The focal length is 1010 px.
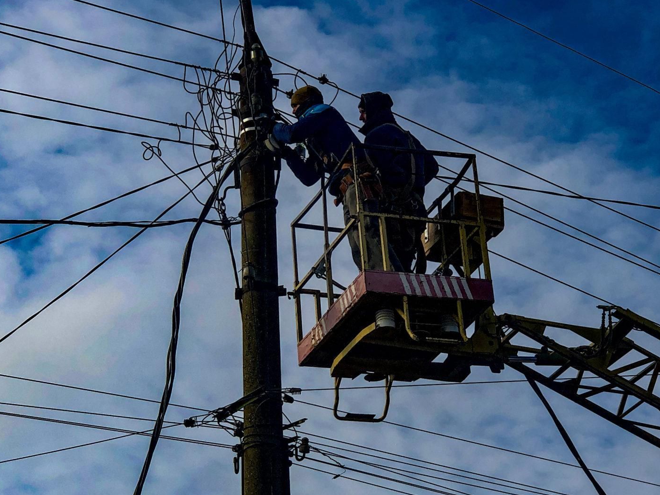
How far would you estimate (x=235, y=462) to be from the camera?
8.89 metres

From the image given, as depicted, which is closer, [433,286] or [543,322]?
[433,286]

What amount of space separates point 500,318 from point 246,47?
399 centimetres

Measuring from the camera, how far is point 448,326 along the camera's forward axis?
9.42 m

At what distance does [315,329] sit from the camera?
33.4 ft

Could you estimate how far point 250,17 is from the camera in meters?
10.9

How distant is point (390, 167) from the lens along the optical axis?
405 inches

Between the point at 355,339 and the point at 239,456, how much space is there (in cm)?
164

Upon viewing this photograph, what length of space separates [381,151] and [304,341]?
209cm

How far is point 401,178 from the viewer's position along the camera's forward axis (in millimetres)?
10326

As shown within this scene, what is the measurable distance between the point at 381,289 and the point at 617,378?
4.03 m

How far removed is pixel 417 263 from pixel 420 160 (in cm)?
116

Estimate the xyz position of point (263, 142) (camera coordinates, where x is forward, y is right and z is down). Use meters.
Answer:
(10.18, -0.67, -1.05)

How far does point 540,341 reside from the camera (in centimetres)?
1118

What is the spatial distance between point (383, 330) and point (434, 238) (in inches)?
68.2

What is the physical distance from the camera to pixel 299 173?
10.6 metres

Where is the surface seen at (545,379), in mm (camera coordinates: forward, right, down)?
(11534, 2453, 1500)

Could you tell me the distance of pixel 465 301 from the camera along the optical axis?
9.36m

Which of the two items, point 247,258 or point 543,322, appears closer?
point 247,258

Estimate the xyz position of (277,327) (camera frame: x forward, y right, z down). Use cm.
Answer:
(925, -47, 72)
